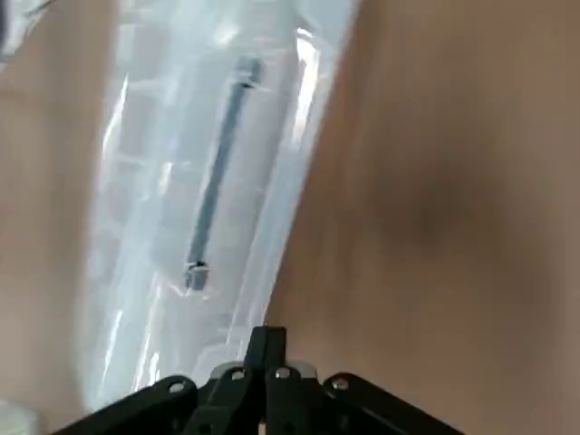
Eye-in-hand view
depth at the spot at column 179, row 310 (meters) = 0.37
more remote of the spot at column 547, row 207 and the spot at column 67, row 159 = spot at column 67, row 159
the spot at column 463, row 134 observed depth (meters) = 0.21
